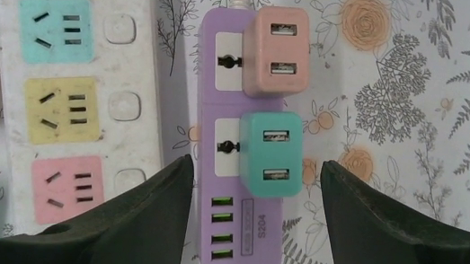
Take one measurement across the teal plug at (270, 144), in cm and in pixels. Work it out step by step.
True span ≈ 3.9 cm
Opposite edges: (270, 112), (270, 197)
Span in the image = 197 - 112 = 85 px
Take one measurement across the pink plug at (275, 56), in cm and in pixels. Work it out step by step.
True span ≈ 4.1 cm
Opposite edges: (275, 6), (275, 95)
Span in the image = 95 - 6 = 89 px
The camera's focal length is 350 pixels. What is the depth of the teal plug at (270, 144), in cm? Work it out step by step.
Depth = focal length · true span / span in the image = 350 · 3.9 / 85 = 16.1 cm
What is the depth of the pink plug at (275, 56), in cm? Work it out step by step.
Depth = focal length · true span / span in the image = 350 · 4.1 / 89 = 16.1 cm
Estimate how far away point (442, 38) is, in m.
0.275
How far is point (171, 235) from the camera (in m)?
0.111
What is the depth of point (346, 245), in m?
0.104
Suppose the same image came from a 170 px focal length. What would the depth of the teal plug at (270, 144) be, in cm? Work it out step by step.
Depth = focal length · true span / span in the image = 170 · 3.9 / 85 = 7.8 cm
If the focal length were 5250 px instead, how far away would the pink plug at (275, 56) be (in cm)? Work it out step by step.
Depth = focal length · true span / span in the image = 5250 · 4.1 / 89 = 241.9 cm
